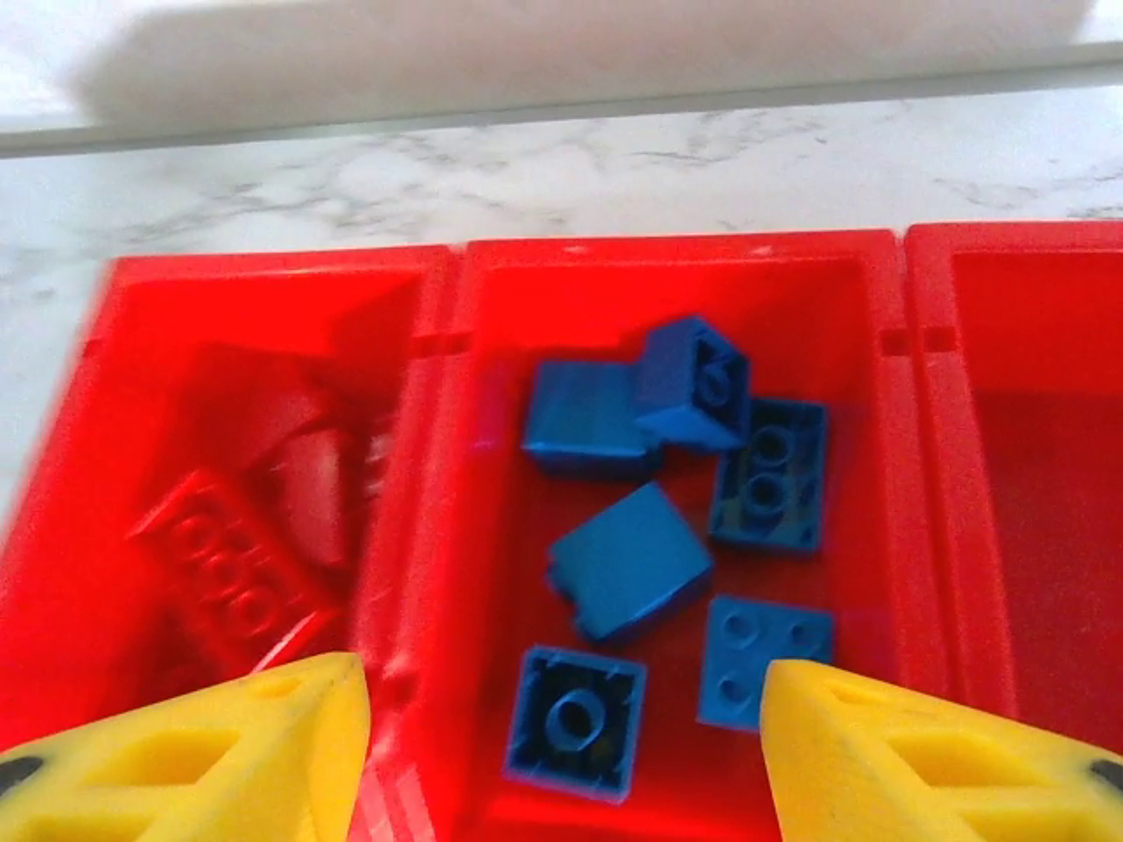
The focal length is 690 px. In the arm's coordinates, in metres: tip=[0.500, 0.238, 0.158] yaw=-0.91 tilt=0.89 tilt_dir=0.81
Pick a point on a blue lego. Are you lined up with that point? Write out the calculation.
Blue lego: pixel (574, 728)
Going straight down, the gripper lands at: (633, 725)
Error right in the picture ≈ -0.016 m
Error up in the picture ≈ -0.001 m
Picture right, in the arm's axes = (cos(yaw), sin(yaw)) = (cos(-0.91), sin(-0.91)) = (0.614, -0.790)
Picture up, in the arm's axes = (-sin(yaw), cos(yaw)) = (0.790, 0.614)
Move = error right · picture right + error up · picture up = -0.016 · (0.614, -0.790) + (-0.001) · (0.790, 0.614) = (-0.011, 0.012) m
New position = tip + move = (0.500, 0.238) + (-0.011, 0.012) = (0.489, 0.250) m
Length of the move = √((-0.011)² + 0.012²) = 0.016 m
Lined up (within 0.02 m)? 0.016 < 0.02, so yes
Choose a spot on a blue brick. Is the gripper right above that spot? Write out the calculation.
Blue brick: pixel (750, 632)
Going straight down, the gripper lands at: (633, 725)
Error right in the picture ≈ 0.031 m
Error up in the picture ≈ 0.022 m
Picture right, in the arm's axes = (cos(yaw), sin(yaw)) = (cos(-0.91), sin(-0.91)) = (0.614, -0.790)
Picture up, in the arm's axes = (-sin(yaw), cos(yaw)) = (0.790, 0.614)
Move = error right · picture right + error up · picture up = 0.031 · (0.614, -0.790) + 0.022 · (0.790, 0.614) = (0.036, -0.011) m
New position = tip + move = (0.500, 0.238) + (0.036, -0.011) = (0.536, 0.227) m
Length of the move = √(0.036² + (-0.011)²) = 0.038 m
Lined up (within 0.02 m)? 0.038 ≥ 0.02, so no
